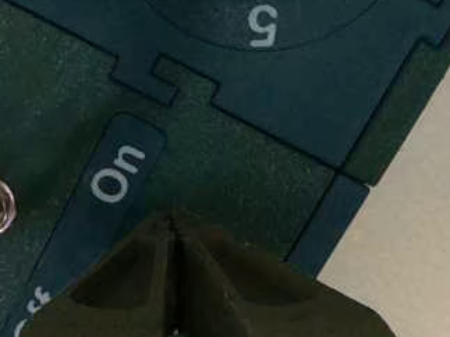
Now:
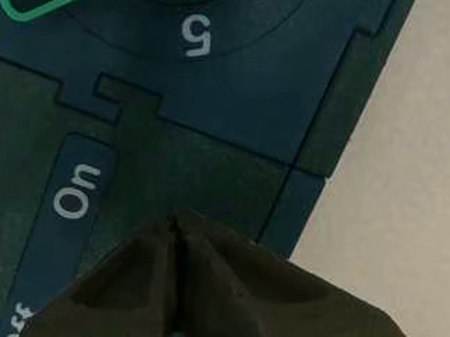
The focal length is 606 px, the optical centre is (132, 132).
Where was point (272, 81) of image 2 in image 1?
[331, 81]
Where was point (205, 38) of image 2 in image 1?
[270, 29]
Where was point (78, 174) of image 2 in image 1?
[122, 156]
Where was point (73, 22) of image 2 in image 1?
out of view
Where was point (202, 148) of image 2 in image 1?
[252, 142]
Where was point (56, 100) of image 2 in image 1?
[109, 76]
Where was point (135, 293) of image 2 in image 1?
on the gripper
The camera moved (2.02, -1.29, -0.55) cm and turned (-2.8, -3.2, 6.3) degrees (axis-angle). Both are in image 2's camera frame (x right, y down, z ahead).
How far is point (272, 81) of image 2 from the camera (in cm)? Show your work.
Match in image 1: (331, 81)
Lens distortion: small
Without the rotation = (331, 81) rotated by (2.8, 3.2, -6.3) degrees = (362, 26)
Shift in x = 362 - 272 = 90 px
Pixels from centre = 362 - 132 = 230 px
Depth = (focal length * move right - pixels from centre * move ahead) / shift = (606 * 2.02 - 230 * (-0.55)) / 90 = (1224.12 - (-126.5)) / 90 = 1350.62 / 90 = 15.0 cm
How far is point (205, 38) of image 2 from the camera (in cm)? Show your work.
Match in image 1: (270, 29)
Lens distortion: small
Without the rotation = (270, 29) rotated by (2.8, 3.2, -6.3) degrees = (293, -20)
Shift in x = 293 - 205 = 88 px
Pixels from centre = 293 - 132 = 161 px
Depth = (focal length * move right - pixels from centre * move ahead) / shift = (606 * 2.02 - 161 * (-0.55)) / 88 = (1224.12 - (-88.55)) / 88 = 1312.67 / 88 = 14.9 cm
